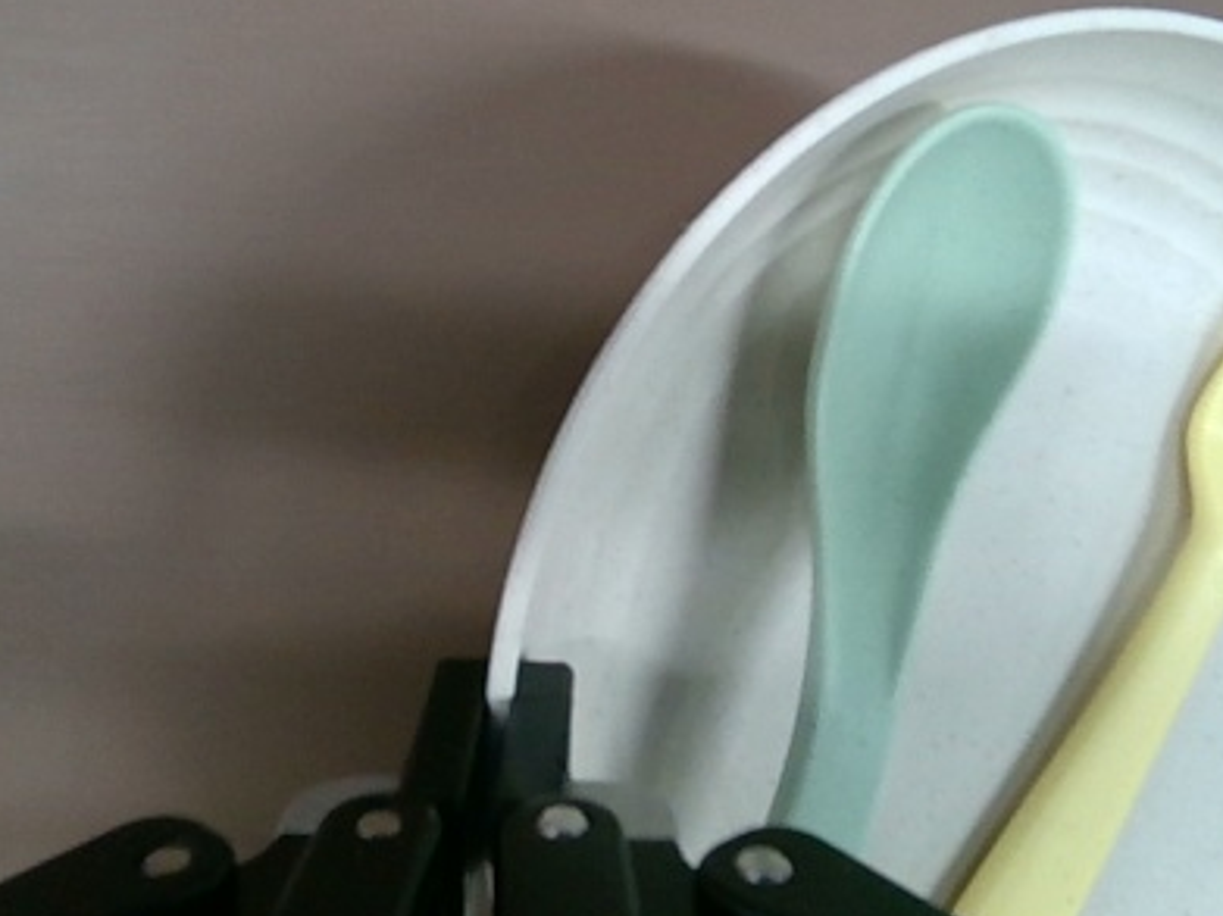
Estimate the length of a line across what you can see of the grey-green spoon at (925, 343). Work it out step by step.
Actual size ≈ 9.3 cm
Edge pixels: (804, 682), (1010, 108)
Size in the image = √((1010 − 804)² + (682 − 108)²) = 610 px
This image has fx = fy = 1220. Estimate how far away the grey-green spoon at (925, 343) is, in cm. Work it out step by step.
Depth = focal length × actual size / size in the image = 1220 × 9.3 / 610 = 18.6 cm
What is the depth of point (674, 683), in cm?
18.4
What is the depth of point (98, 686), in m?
0.211
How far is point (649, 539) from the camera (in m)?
0.181
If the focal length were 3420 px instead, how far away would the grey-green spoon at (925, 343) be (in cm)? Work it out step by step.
Depth = focal length × actual size / size in the image = 3420 × 9.3 / 610 = 52.1 cm
